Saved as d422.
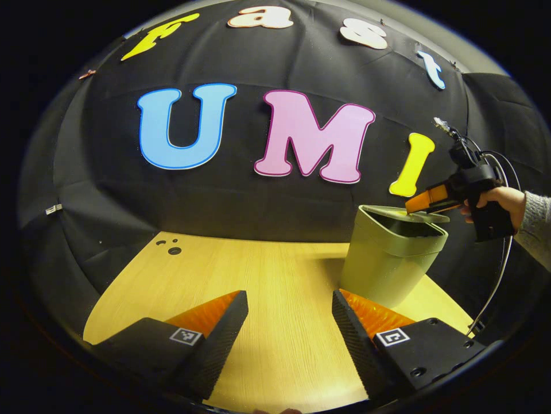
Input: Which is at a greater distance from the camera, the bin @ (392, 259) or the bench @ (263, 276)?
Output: The bench
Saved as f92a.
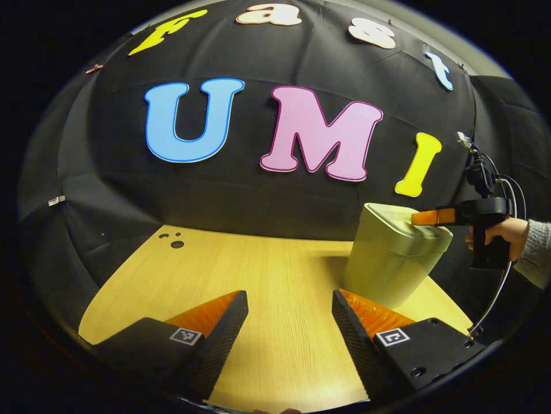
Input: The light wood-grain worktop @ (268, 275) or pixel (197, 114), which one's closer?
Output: Pixel (197, 114)
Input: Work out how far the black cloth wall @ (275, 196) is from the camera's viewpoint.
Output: Around 0.602 metres
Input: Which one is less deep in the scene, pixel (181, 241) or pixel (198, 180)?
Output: Pixel (198, 180)
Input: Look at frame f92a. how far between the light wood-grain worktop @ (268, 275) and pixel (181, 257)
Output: Around 0.305 metres
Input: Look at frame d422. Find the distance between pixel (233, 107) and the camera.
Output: Around 0.432 metres
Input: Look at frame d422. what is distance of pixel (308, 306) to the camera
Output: Around 0.420 metres
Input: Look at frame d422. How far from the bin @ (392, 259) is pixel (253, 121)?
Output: Around 0.512 metres
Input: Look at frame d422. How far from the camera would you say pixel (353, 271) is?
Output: Around 0.431 metres
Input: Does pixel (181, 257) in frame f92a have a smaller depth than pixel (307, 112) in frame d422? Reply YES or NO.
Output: NO
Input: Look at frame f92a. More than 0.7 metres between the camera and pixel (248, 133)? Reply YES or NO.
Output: NO
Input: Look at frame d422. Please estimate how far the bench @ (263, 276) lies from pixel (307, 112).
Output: Around 0.566 metres
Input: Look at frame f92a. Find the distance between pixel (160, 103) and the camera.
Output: Around 0.389 metres
